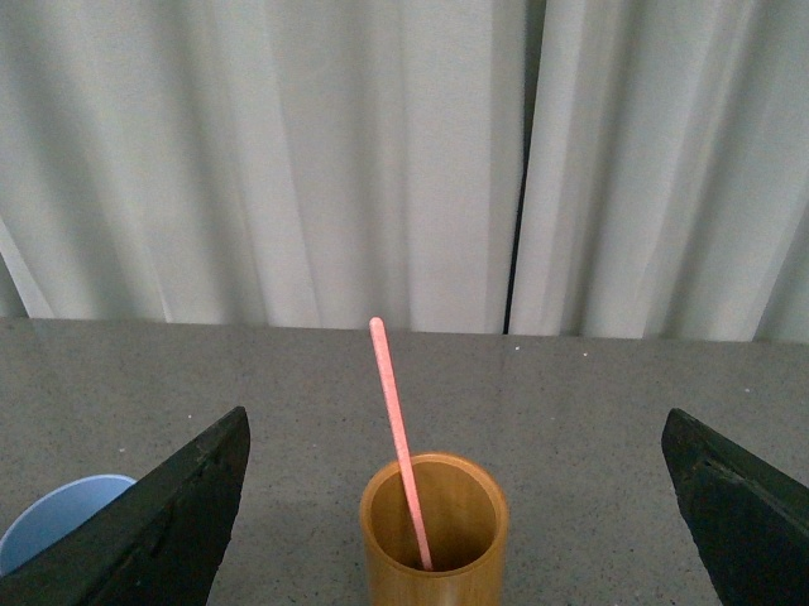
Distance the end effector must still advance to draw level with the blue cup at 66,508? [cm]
12.9
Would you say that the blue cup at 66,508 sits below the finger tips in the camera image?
yes
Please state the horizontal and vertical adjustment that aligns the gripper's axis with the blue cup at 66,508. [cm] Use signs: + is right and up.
-21.9, -19.2
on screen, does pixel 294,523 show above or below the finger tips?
below
